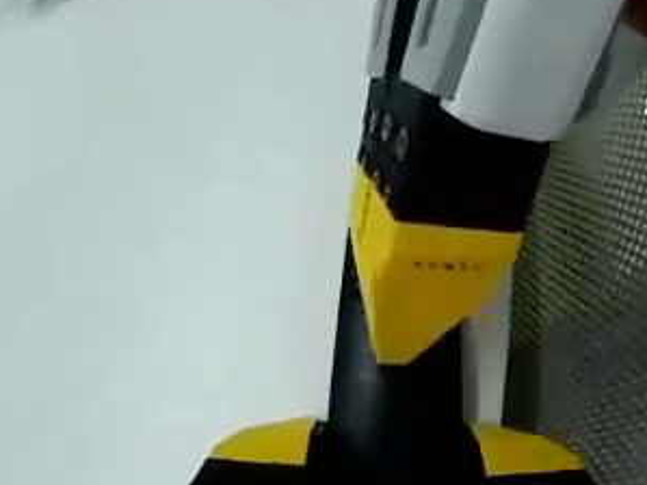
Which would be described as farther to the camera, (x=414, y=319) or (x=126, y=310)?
(x=126, y=310)

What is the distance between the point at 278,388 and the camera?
5.62 inches

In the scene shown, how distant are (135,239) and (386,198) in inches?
5.38

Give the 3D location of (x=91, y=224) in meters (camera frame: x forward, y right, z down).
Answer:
(0.193, -0.108, -0.006)

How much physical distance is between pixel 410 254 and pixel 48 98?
0.29 m

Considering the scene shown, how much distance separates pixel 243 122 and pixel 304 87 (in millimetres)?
37

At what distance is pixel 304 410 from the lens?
0.451ft

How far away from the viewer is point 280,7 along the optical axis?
282 mm

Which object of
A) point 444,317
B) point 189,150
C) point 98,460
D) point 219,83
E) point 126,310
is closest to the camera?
point 444,317

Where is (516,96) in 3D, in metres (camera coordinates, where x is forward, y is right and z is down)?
(0.059, 0.027, -0.021)

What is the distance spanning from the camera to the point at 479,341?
0.14 meters

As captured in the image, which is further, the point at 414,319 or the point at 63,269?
the point at 63,269

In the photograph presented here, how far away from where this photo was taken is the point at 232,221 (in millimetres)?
183

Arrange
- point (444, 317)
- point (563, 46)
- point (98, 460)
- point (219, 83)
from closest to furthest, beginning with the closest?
point (563, 46)
point (444, 317)
point (98, 460)
point (219, 83)

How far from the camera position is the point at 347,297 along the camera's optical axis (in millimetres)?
135

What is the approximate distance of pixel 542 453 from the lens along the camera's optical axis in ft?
0.27

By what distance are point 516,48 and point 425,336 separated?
0.217ft

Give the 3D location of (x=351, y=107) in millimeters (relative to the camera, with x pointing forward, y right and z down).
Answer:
(212, 13, -64)

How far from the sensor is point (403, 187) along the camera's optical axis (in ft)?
0.25

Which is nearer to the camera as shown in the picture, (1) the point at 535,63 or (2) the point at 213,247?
(1) the point at 535,63

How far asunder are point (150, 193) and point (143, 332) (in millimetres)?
68

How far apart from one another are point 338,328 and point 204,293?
0.193 ft

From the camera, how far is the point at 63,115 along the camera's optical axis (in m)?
0.25
